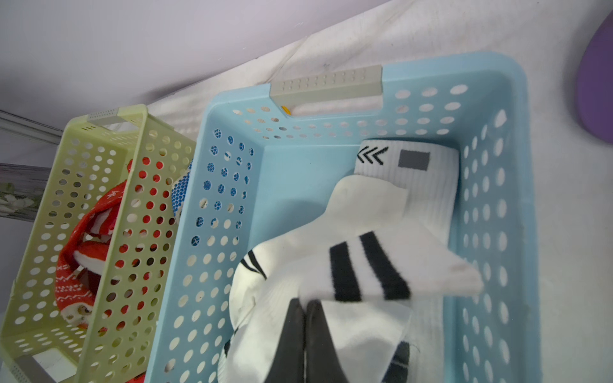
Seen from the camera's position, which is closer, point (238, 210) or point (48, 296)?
point (238, 210)

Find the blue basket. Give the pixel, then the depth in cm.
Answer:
(232, 99), 17.5 cm

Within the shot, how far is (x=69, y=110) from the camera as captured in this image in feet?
1.566

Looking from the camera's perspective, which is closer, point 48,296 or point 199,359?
point 199,359

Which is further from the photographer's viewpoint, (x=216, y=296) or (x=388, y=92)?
(x=216, y=296)

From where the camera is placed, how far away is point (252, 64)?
30.3 centimetres

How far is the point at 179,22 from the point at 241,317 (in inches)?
13.34

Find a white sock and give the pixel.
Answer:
(365, 265)

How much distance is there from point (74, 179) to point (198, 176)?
304 millimetres

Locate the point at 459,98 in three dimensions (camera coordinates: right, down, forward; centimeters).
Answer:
(9.6, -5.0, 13.1)

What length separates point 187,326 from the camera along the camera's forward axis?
178mm

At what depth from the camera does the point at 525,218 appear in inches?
3.56

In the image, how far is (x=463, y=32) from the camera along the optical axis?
196mm

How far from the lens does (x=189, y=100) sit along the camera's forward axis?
344 mm

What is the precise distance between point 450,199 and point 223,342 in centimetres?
23.7

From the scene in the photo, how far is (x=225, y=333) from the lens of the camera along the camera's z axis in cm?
21.3

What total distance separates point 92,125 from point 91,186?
99mm

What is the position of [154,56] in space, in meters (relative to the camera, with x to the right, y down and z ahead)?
(-0.230, -0.189, 0.333)

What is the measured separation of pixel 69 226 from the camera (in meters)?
0.326
